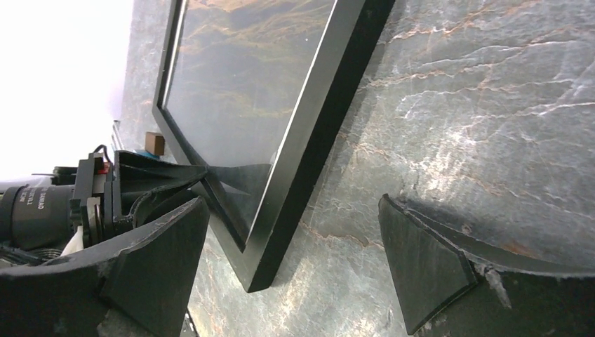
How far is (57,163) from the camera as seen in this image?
0.820 metres

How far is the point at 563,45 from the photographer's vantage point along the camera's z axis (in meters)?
0.102

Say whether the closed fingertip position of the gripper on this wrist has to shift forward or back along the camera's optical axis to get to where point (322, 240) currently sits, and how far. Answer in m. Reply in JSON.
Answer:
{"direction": "forward", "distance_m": 0.039}

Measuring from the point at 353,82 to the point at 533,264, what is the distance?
122 millimetres

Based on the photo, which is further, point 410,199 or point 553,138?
point 410,199

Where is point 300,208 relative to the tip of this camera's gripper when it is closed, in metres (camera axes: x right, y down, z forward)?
(0.005, 0.009, 0.051)

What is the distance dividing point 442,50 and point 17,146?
98.5cm

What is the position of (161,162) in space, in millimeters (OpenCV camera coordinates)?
(-123, -6, 276)

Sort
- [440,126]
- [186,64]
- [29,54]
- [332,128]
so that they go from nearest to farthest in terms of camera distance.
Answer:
[440,126]
[332,128]
[186,64]
[29,54]

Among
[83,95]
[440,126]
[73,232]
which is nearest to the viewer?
[440,126]

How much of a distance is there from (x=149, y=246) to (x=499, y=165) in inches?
4.98

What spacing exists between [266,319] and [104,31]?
814mm

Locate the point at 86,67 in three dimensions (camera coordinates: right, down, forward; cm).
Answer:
(-52.5, -25.7, 75.4)

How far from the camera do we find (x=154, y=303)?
9.3 centimetres

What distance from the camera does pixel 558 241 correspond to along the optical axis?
3.98 inches

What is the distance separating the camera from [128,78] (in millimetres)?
702

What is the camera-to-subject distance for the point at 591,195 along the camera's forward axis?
0.313 feet

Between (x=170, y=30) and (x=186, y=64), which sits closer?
(x=186, y=64)

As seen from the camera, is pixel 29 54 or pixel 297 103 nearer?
pixel 297 103

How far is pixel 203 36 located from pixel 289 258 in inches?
9.93

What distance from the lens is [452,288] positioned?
0.080 metres

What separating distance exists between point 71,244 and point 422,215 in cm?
19.9

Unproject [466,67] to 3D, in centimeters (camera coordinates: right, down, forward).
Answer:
(7.1, -4.2, 12.6)

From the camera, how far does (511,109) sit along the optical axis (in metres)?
0.113

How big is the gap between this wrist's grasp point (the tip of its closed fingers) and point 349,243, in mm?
46

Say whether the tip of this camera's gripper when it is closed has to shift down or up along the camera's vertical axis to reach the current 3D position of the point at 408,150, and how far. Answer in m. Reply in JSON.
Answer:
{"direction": "up", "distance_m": 0.026}

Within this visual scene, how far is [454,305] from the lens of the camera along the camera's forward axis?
8.0 centimetres
